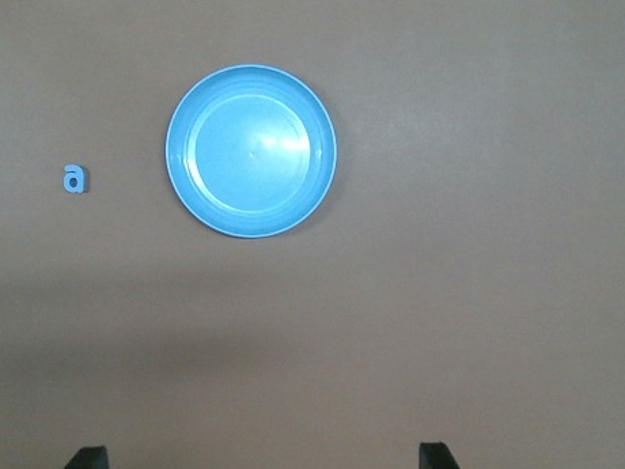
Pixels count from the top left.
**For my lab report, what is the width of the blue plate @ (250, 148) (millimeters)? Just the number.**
197

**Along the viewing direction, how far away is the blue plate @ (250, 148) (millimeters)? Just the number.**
625

